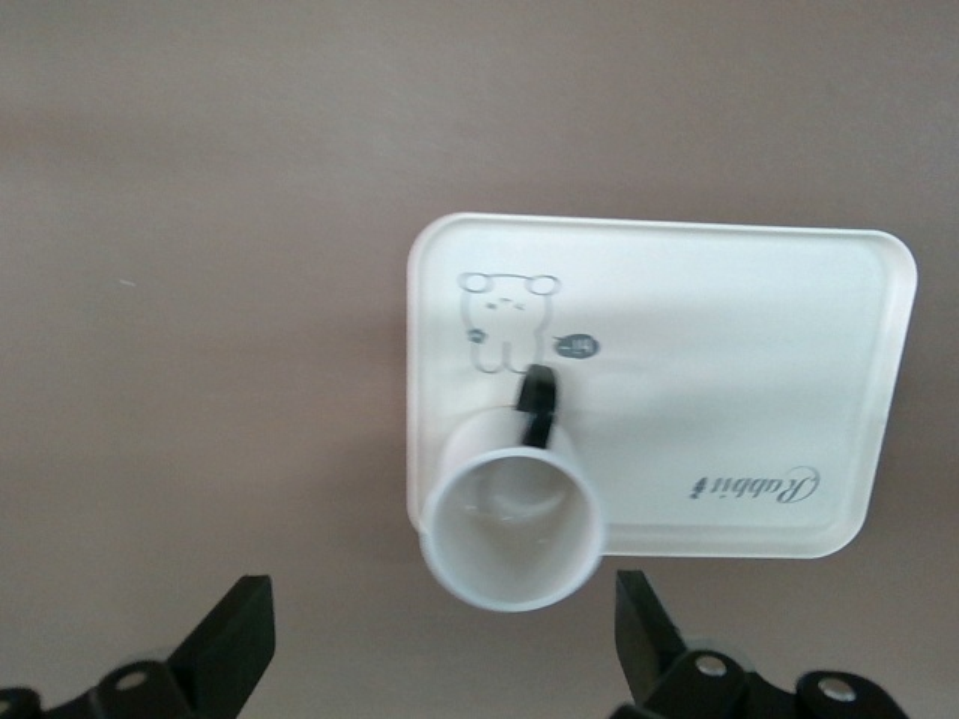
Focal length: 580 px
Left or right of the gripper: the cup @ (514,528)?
Right
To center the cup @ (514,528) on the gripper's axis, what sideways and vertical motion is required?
3.0 cm right; 6.6 cm down
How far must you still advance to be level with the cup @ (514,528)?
21.9 cm
